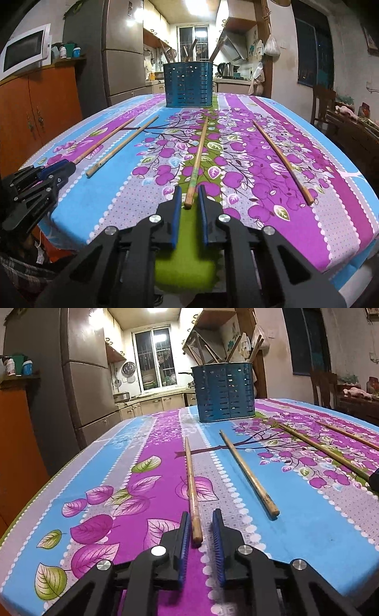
The surface at x=97, y=405 appears at a camera distance of 0.951 m.
The distance between the camera and the teal perforated metal utensil holder @ x=224, y=392 comes out to 0.400 m.
From the lens, the surface at x=256, y=395 is about 1.575 m away.
Of the surface at x=197, y=472 and the surface at x=74, y=557, nearest the camera position is the surface at x=74, y=557.
Weighing the surface at x=298, y=406 against the surface at x=236, y=475 for camera distance, the nearer is the surface at x=236, y=475.
From the lens, the surface at x=223, y=333 is about 1.965 m away.
